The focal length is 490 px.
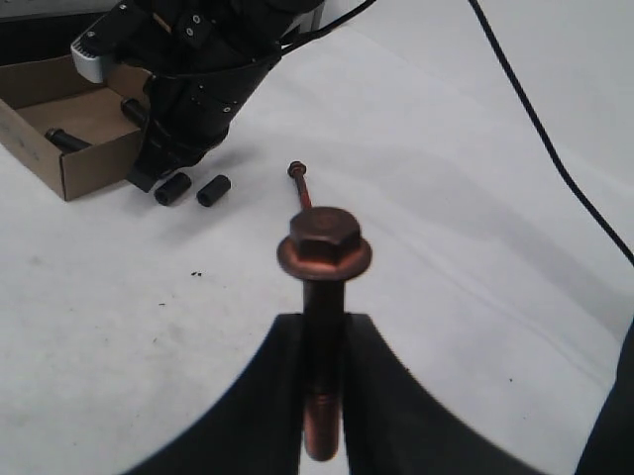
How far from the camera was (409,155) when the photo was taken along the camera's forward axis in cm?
60.7

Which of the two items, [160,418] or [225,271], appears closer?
[160,418]

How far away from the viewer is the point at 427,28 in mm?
774

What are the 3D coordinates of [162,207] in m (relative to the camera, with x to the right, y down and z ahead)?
(-0.138, -0.008, 0.438)

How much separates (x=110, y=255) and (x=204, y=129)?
0.124 m

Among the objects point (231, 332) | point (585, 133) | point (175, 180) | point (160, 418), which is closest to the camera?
point (160, 418)

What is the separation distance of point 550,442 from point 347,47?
656 mm

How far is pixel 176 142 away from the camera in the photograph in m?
0.378

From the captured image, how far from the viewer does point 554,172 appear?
0.663 m

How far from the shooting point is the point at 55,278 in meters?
0.358

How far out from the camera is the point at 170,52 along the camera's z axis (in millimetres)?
340

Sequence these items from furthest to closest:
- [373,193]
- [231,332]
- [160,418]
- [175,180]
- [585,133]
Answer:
[585,133]
[373,193]
[175,180]
[231,332]
[160,418]

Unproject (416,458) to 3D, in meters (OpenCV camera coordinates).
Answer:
(0.013, 0.031, 0.062)

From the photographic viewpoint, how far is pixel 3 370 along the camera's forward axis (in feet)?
0.987

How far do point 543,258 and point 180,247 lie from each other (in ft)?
1.199

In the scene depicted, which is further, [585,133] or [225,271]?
[585,133]

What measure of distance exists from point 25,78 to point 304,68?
1.211ft

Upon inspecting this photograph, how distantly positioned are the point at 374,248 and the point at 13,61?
444 millimetres

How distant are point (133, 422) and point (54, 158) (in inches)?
8.59

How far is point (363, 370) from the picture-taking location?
0.088 m

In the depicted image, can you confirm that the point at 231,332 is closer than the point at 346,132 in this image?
Yes

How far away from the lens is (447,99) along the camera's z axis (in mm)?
760

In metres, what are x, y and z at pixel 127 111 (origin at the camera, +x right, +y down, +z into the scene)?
(-0.202, -0.112, 0.522)
